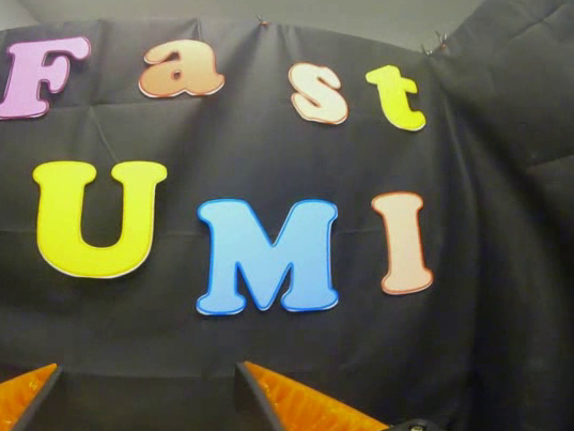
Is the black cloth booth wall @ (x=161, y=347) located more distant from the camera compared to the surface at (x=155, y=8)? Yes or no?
No
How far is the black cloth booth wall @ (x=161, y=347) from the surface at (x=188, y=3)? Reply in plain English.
~208.5 cm
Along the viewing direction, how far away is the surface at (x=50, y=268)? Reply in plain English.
It's roughly 60.2 cm from the lens.
